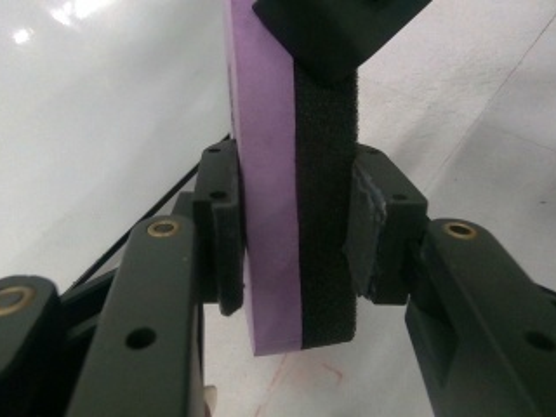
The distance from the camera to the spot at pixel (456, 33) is 24.2cm.
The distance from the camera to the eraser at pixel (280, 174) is 9.8cm.
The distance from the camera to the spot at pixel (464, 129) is 20.0cm.
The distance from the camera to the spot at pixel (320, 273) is 10.7cm.
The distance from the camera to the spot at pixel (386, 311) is 15.5cm.
